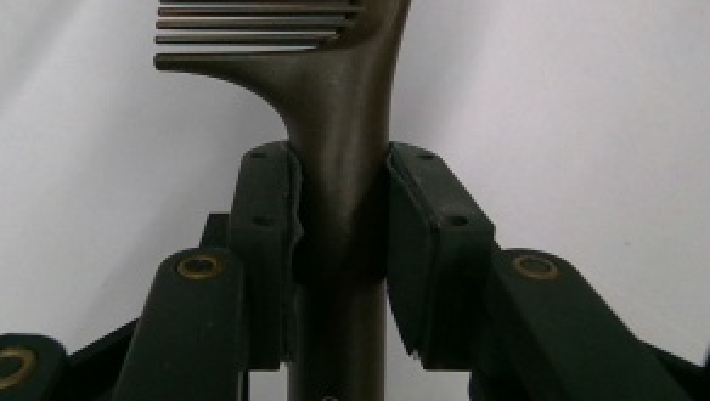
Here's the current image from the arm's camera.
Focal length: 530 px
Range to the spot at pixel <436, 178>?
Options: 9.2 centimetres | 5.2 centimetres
9.2 centimetres
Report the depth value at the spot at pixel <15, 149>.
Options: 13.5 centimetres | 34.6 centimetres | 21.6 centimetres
13.5 centimetres
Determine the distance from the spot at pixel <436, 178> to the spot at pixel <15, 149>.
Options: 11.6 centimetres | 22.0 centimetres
11.6 centimetres
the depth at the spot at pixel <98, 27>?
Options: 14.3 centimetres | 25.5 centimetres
14.3 centimetres
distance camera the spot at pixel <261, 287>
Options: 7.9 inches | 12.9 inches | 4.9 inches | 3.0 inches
3.0 inches
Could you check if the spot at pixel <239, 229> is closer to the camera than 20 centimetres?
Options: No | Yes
Yes
